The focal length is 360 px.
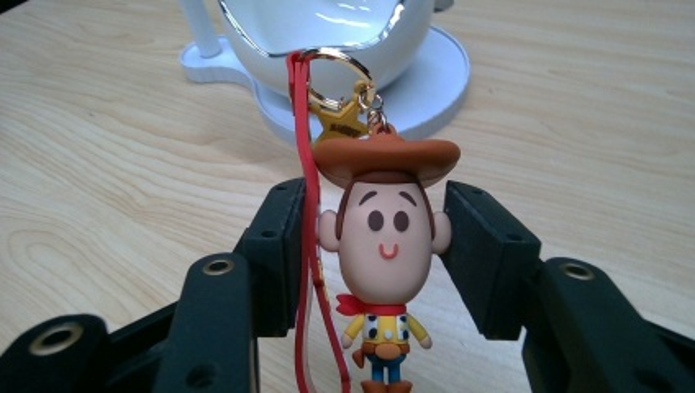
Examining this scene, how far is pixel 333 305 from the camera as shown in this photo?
0.179 metres

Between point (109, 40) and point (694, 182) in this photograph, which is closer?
point (694, 182)

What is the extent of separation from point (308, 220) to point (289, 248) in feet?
0.068

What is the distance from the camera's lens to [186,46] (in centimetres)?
33.3

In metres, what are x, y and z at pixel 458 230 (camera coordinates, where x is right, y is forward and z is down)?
(0.029, 0.093, 0.009)

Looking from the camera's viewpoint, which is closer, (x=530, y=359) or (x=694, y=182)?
(x=530, y=359)

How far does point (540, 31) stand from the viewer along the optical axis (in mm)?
309

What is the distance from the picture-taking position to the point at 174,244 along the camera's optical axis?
8.39 inches

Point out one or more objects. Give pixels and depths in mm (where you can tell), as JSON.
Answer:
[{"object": "small cowboy keychain", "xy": [384, 246], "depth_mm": 85}, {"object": "red cord", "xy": [305, 164]}, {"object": "gold ring", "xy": [336, 77]}]

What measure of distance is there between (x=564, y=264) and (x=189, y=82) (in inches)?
13.20

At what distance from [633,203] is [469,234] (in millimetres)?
168

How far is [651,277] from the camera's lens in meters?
0.169

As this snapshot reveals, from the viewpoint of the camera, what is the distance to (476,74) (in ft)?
0.926

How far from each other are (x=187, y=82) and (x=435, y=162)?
0.304 m

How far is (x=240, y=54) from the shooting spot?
0.220 m

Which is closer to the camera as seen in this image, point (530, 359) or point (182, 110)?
point (530, 359)

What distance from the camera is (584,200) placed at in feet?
0.655

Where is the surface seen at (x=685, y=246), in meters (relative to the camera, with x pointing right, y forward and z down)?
(0.169, 0.177, 0.025)
